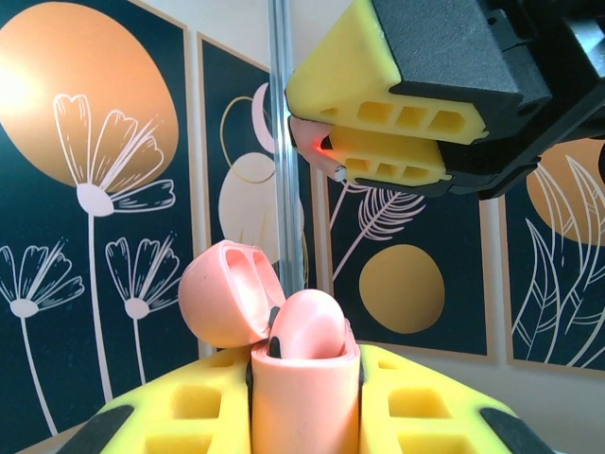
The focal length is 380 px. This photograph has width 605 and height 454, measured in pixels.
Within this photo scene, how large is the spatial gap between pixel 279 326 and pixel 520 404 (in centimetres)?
74.2

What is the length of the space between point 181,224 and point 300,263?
1.045ft

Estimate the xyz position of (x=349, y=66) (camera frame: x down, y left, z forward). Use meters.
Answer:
(-0.049, -0.015, 0.114)

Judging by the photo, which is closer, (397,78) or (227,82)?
(397,78)

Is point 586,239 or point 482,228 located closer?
point 586,239

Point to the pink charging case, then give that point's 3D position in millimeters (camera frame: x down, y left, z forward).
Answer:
[304,402], at (29, -1, 62)

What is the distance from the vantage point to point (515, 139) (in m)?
0.133

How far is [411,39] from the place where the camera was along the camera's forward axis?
0.352 ft

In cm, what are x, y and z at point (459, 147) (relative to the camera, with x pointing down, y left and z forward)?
(-3.2, -6.3, 14.7)

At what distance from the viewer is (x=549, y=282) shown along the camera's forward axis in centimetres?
61.6

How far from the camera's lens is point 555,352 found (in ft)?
2.009

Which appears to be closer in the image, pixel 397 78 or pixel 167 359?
pixel 397 78

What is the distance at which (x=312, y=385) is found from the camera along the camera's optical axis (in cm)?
6.2

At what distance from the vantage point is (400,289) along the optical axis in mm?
757

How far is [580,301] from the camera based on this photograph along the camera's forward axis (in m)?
0.593

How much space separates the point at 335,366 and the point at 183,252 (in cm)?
61.8

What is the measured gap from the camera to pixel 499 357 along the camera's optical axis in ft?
2.160

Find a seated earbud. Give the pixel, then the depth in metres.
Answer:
[309,326], 0.068 metres

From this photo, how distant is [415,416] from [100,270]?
54.4 cm
